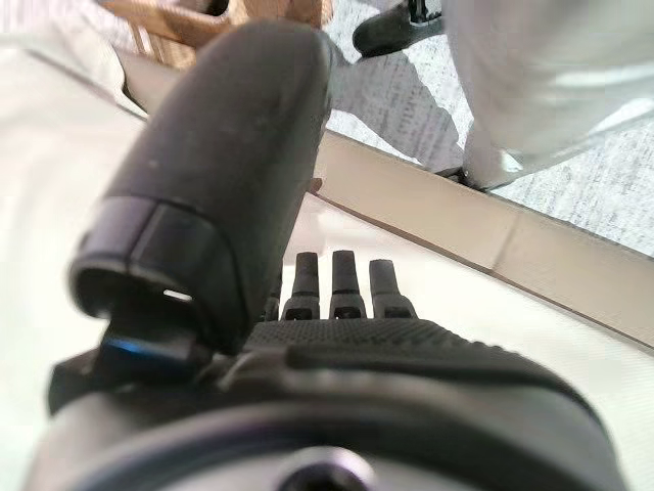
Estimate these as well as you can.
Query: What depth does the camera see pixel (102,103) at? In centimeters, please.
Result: 42 centimeters.
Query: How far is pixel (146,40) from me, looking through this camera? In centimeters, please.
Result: 61 centimeters.
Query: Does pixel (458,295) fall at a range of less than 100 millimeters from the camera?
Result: No.
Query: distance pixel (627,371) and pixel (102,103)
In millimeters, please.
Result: 608 millimeters.
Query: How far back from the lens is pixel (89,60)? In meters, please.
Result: 0.51 meters.
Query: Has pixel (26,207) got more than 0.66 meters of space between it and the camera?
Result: No.
